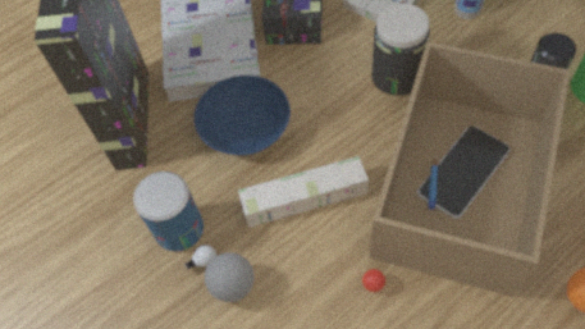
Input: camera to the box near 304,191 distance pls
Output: 88.4 cm.
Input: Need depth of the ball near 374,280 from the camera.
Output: 81.7 cm.
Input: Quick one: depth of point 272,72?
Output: 105.5 cm.
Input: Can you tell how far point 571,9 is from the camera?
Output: 108.0 cm.
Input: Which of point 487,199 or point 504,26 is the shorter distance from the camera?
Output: Point 487,199.
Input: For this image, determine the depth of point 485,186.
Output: 91.0 cm.
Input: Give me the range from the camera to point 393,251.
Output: 82.3 cm.
